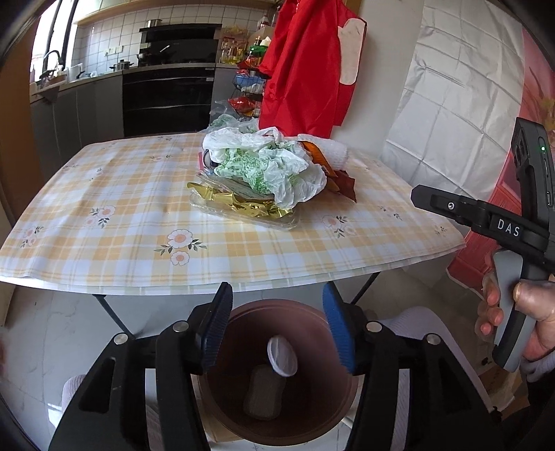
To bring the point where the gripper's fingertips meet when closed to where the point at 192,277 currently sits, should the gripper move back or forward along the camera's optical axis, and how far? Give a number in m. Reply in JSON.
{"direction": "forward", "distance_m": 0.118}

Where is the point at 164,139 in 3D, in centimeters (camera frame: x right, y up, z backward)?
(-36.3, 29.6, -57.8)

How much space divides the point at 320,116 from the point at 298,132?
104 millimetres

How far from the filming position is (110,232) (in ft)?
0.870

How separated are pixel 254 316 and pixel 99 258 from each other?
0.276m

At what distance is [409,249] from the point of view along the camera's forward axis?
14.89 inches

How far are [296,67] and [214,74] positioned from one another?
1.422 m

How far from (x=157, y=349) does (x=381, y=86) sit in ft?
3.278

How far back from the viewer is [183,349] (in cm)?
6.5

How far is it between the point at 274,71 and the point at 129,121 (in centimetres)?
174.7

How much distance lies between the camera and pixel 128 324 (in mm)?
573

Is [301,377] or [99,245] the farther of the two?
[301,377]

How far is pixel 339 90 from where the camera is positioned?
61.3cm

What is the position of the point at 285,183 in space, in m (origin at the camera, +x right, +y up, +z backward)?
(0.012, 0.061, -0.269)

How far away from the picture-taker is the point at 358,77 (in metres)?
0.622

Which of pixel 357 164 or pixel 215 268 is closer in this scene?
pixel 215 268

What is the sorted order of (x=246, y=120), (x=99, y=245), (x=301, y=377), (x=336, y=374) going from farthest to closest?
1. (x=246, y=120)
2. (x=301, y=377)
3. (x=336, y=374)
4. (x=99, y=245)

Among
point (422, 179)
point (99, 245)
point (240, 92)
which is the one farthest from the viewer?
point (240, 92)

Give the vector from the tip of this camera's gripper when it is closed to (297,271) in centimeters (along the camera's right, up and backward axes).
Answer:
(3.0, -2.1, -16.0)

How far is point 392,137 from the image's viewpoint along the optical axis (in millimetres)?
824

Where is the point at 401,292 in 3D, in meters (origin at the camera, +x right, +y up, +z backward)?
(0.627, -0.310, -0.907)

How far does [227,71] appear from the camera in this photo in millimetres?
1489

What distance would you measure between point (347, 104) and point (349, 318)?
788 mm

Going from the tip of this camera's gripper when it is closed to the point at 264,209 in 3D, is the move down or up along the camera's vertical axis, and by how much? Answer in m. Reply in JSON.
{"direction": "up", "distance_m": 0.064}

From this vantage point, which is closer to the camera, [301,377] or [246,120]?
[301,377]

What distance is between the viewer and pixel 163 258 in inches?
10.16

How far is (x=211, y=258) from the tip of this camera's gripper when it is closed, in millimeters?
171
